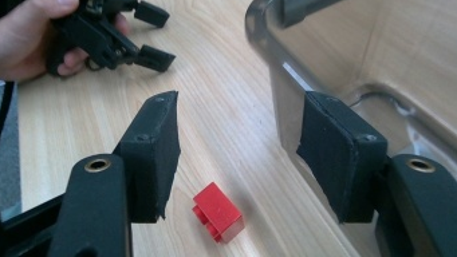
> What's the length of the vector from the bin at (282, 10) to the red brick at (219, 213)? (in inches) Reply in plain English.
roughly 5 inches
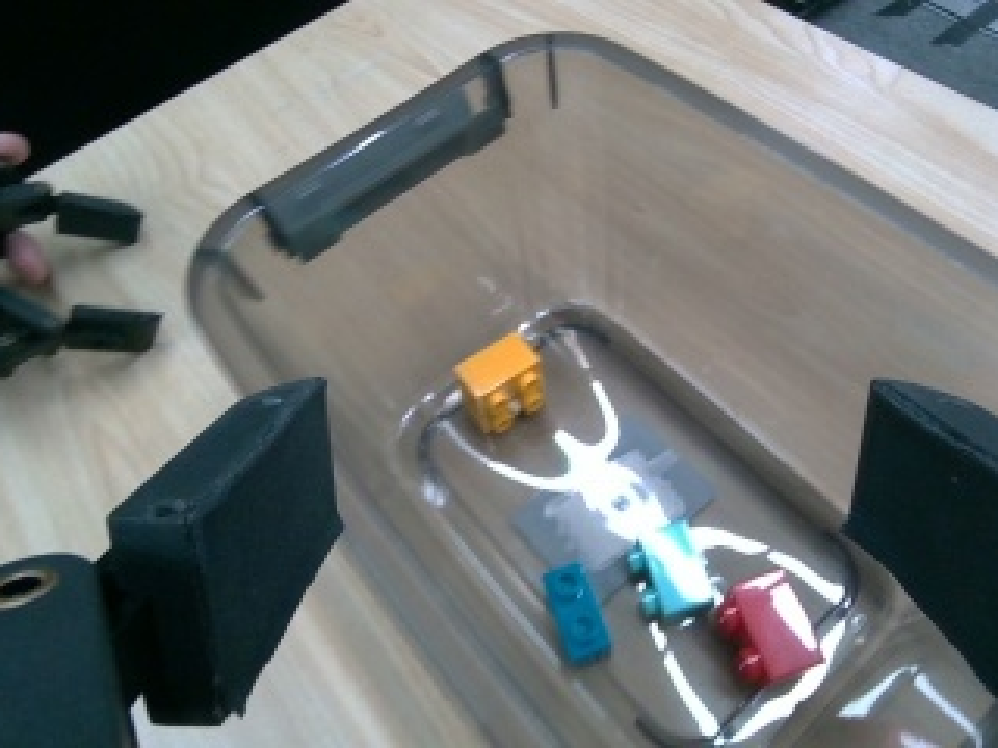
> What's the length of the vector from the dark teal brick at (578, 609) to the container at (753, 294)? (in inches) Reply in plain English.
roughly 5 inches
